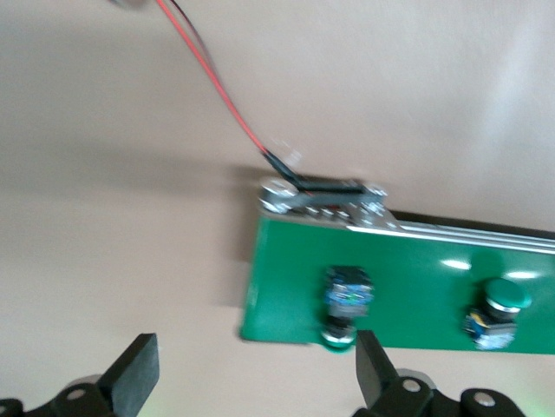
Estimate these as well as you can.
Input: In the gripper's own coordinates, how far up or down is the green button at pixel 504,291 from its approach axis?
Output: 3.7 centimeters down
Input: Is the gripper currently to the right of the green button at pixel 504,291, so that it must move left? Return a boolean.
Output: False
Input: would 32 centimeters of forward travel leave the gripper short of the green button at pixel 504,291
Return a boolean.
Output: False
